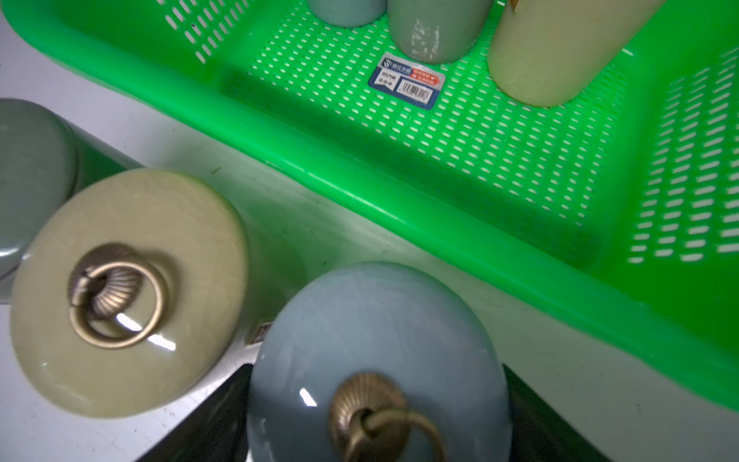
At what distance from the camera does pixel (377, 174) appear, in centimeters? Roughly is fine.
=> 8 cm
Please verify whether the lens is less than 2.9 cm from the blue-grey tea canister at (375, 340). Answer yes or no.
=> No
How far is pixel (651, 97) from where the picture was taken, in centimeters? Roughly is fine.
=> 19 cm
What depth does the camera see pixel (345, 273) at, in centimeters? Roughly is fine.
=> 8 cm
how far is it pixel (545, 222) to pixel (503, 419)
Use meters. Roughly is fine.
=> 0.15 m
